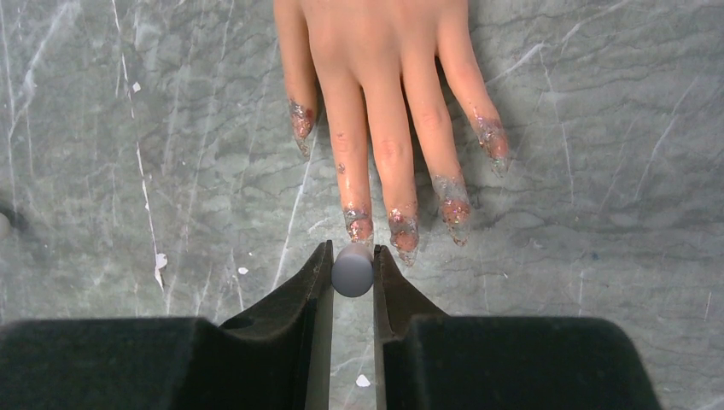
1. checking depth order, the spot at pixel (452,122) or the spot at pixel (227,71) nearer the camera?
spot at pixel (452,122)
2. How far is it from the spot at pixel (227,71) over to the spot at pixel (420,83) in mm? Number only.
124
3. Say the depth of the spot at pixel (428,341). (in mm) Number only.
33
4. What is the depth value of the spot at pixel (295,202) in mm? Number only.
220
5. What's the camera depth reading for the spot at pixel (42,206) in mm? Number only.
328
6. If you measured straight from the spot at pixel (551,178) to the spot at pixel (452,122) with a ruler, what would you get in mm? Number only.
51
